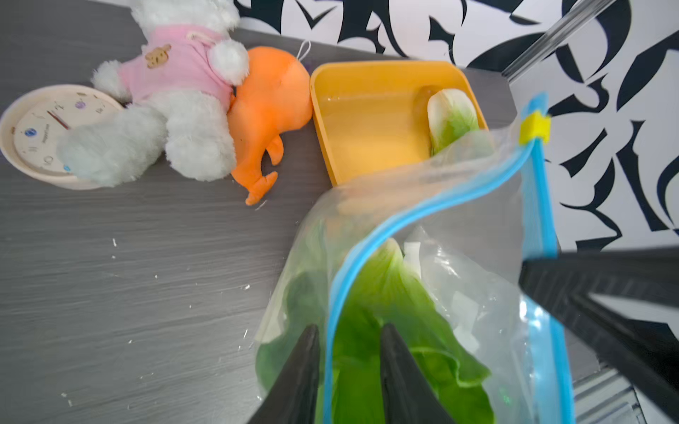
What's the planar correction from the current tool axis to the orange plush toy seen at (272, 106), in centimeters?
10 centimeters to the left, 5 centimeters up
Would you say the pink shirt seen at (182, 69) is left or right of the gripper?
Left
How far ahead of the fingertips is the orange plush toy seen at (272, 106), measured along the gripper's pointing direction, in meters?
0.30 meters
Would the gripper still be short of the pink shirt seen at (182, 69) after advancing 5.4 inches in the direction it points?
Yes
